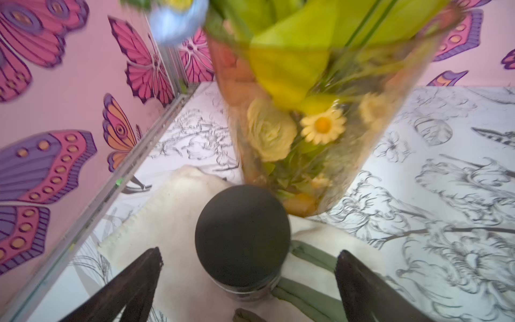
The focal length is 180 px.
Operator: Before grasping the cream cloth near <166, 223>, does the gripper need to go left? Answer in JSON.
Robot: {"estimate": true}
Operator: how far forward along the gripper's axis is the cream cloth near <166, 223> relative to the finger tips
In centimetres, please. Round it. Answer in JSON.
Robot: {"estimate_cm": 9}
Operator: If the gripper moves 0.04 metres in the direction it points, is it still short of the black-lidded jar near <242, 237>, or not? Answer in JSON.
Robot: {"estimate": false}
